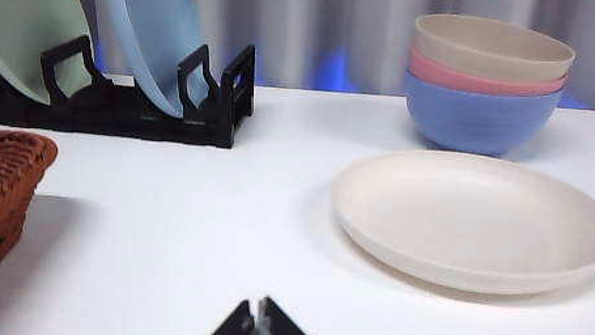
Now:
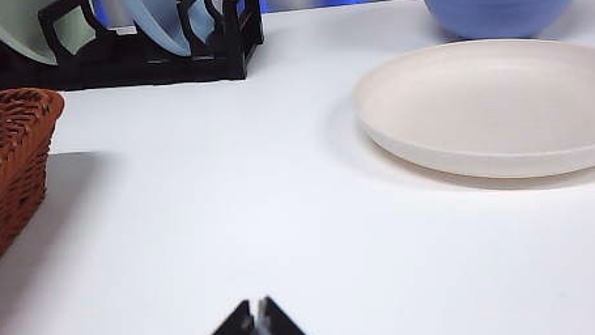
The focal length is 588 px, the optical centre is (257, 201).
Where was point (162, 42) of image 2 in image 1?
[157, 101]
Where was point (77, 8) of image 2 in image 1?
[79, 54]
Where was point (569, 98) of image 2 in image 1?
[528, 221]
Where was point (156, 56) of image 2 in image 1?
[148, 113]
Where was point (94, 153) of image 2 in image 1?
[75, 199]
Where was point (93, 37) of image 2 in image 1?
[89, 83]
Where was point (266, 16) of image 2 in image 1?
[257, 89]
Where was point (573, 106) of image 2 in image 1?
[531, 229]
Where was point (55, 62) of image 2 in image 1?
[48, 102]
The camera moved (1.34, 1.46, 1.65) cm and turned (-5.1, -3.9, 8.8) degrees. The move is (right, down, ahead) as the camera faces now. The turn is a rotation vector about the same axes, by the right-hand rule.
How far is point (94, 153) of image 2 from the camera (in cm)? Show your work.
Match in image 1: (75, 199)
Lens distortion: small
Without the rotation = (75, 199) rotated by (5.1, 3.9, -8.8) degrees = (115, 172)
Parallax in x = 115 - 94 = 21 px
Pixels from centre = 115 - 257 = -142 px
Depth = (focal length · move right - pixels from centre · move ahead) / parallax = (588 · 1.34 - (-142) · 1.65) / 21 = (787.92 - (-234.3)) / 21 = 1022.22 / 21 = 48.7 cm
